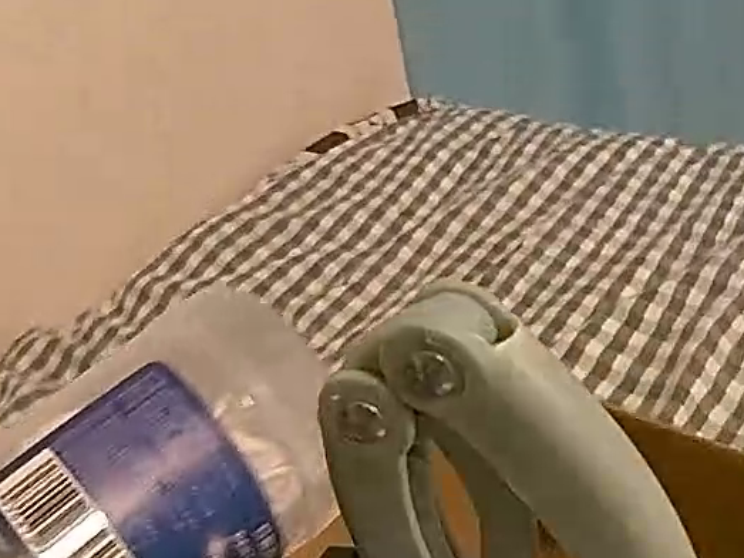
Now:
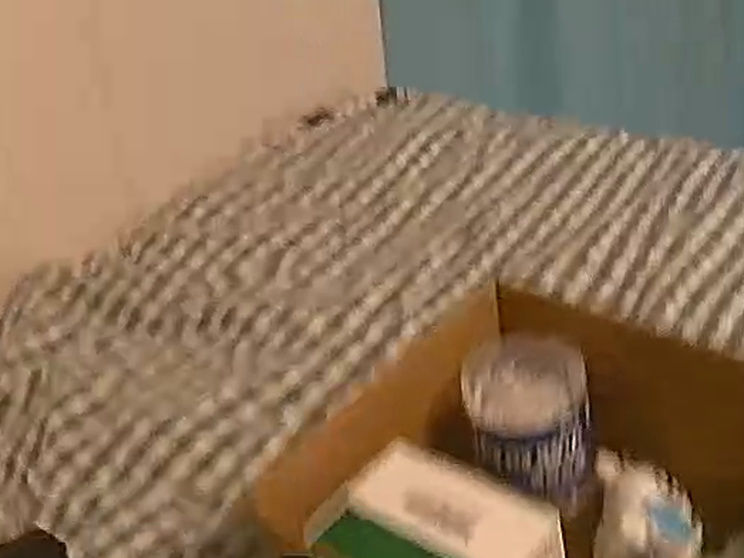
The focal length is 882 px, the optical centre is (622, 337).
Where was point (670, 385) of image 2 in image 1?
[690, 498]
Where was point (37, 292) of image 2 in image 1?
[24, 362]
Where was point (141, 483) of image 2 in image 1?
out of view
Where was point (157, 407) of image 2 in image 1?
hidden
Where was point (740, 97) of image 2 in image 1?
out of view
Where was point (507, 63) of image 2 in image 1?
[550, 58]
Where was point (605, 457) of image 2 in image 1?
out of view
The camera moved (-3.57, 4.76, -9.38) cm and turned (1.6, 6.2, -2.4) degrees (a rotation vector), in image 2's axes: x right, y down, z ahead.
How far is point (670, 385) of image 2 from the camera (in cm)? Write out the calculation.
In image 1: (690, 498)
Lens distortion: small
Without the rotation = (690, 498) rotated by (-1.6, -6.2, 2.4) degrees = (587, 524)
Disparity in y = 524 - 385 = 139 px
Pixels from centre = 524 - 337 = 187 px
Depth = (focal length * move down - pixels from centre * move ahead) / disparity = (882 * 4.76 - 187 * (-9.38)) / 139 = (4198.32 - (-1754.06)) / 139 = 5952.38 / 139 = 42.8 cm
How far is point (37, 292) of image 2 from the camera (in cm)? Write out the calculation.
In image 1: (24, 362)
Lens distortion: too large to triangulate
Depth by eye ~ 57.9 cm
